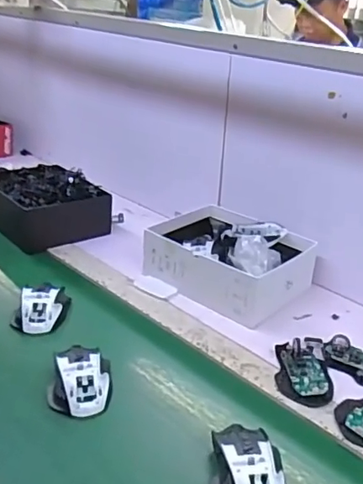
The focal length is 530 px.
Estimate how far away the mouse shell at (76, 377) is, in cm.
64.6
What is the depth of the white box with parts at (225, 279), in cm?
92.5
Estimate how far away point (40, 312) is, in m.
0.758
